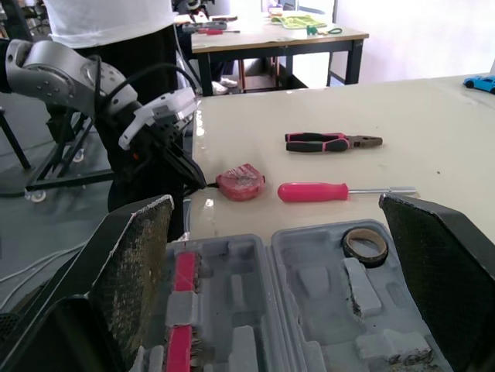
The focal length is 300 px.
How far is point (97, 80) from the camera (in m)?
0.340
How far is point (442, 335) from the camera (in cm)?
7.0
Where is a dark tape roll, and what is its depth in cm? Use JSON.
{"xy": [363, 234], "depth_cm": 30.3}
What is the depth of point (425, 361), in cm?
20.8
